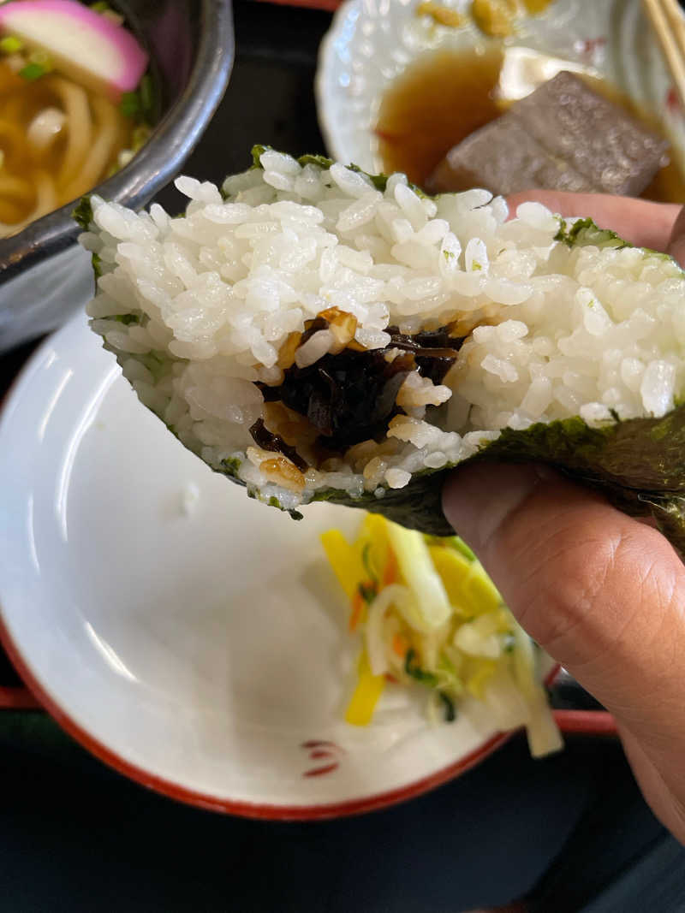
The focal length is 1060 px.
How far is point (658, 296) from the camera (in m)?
0.152
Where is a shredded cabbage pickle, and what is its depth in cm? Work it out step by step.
Position in the image: (437, 629)
Opposite edges: (327, 530), (559, 748)
Size in the image = √((559 - 327)² + (748 - 530)²) = 318 px
Actual size ≈ 7.3 cm
Distance from the camera = focal length · actual size / size in the image = 1060 · 7.3 / 318 = 24.3 cm
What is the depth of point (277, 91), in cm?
30.7
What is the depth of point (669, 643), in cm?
16.7
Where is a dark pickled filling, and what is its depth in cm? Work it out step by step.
Position in the image: (360, 385)
Opposite edges: (253, 435), (461, 341)
Size in the image = √((461 - 253)² + (435 - 341)²) = 228 px
Actual size ≈ 3.3 cm
Distance from the camera = focal length · actual size / size in the image = 1060 · 3.3 / 228 = 15.3 cm
